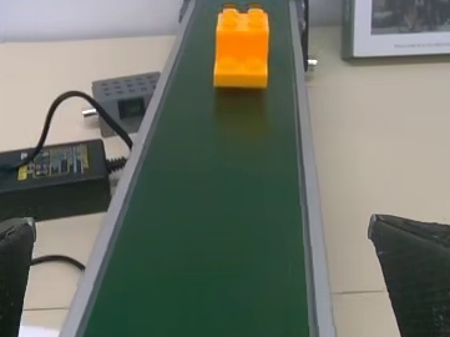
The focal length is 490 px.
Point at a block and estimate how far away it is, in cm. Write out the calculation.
Pixel: (242, 33)
Opposite edges: (240, 86), (242, 13)
Size in the image = √((242 − 240)² + (86 − 13)²) = 73 px
Real size ≈ 4.8 cm
Depth = focal length × real size / size in the image = 490 × 4.8 / 73 = 32.2 cm
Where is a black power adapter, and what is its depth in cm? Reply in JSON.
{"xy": [65, 182], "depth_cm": 34.7}
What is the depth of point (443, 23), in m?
0.492
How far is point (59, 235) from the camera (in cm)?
34.8
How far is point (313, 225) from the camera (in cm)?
22.1
